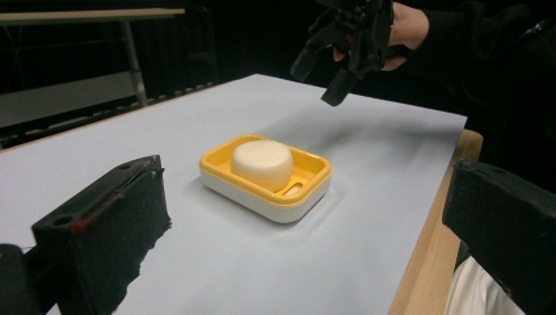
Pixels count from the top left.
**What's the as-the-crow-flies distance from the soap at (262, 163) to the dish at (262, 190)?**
They're about 1.3 in apart.

